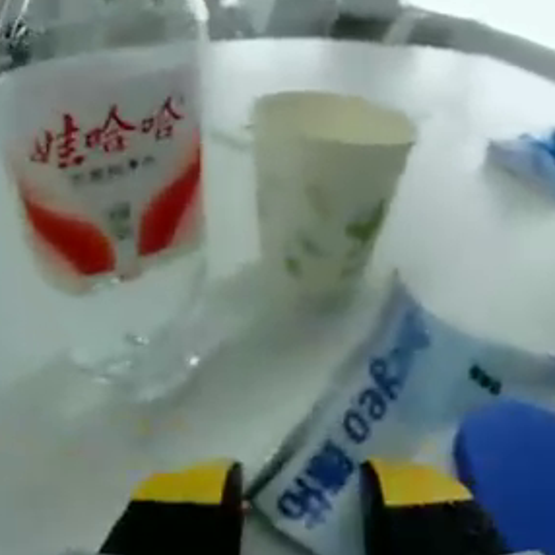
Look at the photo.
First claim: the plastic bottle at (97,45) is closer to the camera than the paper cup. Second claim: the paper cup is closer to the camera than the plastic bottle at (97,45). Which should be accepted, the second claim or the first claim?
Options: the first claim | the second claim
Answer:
the first claim
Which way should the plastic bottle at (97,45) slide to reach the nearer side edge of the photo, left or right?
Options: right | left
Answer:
left
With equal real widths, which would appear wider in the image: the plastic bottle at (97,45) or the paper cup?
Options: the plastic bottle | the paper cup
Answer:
the plastic bottle
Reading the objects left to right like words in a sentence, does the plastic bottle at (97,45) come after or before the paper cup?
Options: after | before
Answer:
before
